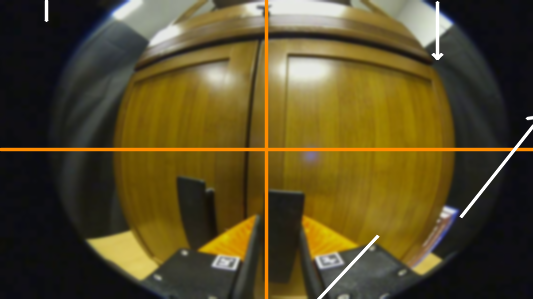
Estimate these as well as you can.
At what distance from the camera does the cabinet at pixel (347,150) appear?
Depth: 13.8 cm.
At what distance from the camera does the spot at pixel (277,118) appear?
15.1 cm or so.
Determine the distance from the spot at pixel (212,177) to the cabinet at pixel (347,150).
They're about 14.3 cm apart.
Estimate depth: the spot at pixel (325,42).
That's 14.1 cm.
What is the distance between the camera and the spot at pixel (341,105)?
Somewhere near 14.0 cm.
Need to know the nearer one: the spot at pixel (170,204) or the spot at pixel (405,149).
The spot at pixel (405,149), I think.
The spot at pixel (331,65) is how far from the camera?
The spot at pixel (331,65) sits about 14.1 cm away.
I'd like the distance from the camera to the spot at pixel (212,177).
That's 16.0 cm.
